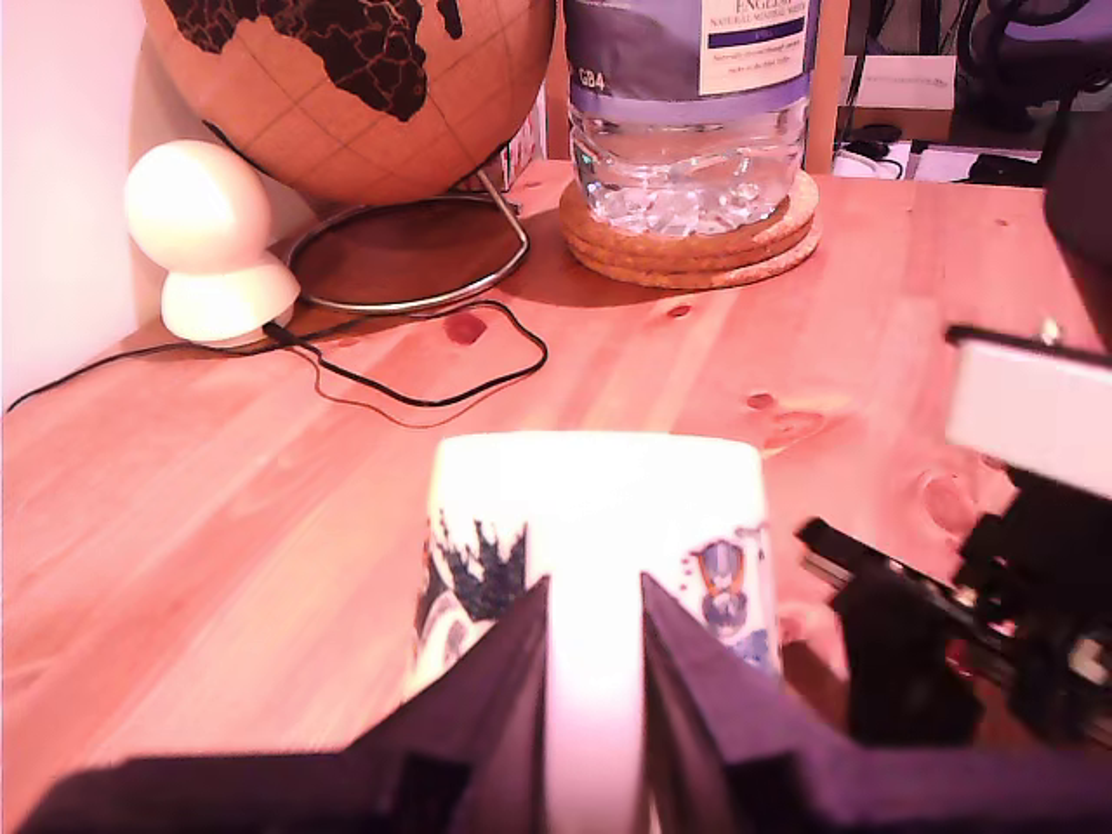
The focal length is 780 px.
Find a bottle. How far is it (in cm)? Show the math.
Position in the image: (688, 87)
Edges: (572, 118), (805, 118)
Apparent size = 805 - 572 = 233 px
Actual size: about 14.6 cm
Distance from the camera = focal length * actual size / apparent size = 780 * 14.6 / 233 = 48.9 cm
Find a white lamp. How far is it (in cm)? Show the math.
Position in the image: (198, 209)
Edges: (172, 143), (245, 343)
Apparent size = sqrt((245 - 172)^2 + (343 - 143)^2) = 213 px
Actual size: about 12.3 cm
Distance from the camera = focal length * actual size / apparent size = 780 * 12.3 / 213 = 45.0 cm
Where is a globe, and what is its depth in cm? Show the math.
Position in the image: (372, 103)
Edges: (188, 102), (534, 102)
Apparent size = 534 - 188 = 346 px
Actual size: about 20.4 cm
Distance from the camera = focal length * actual size / apparent size = 780 * 20.4 / 346 = 46.0 cm
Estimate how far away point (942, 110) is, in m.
1.704
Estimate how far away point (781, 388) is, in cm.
43.2
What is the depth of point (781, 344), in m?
0.466
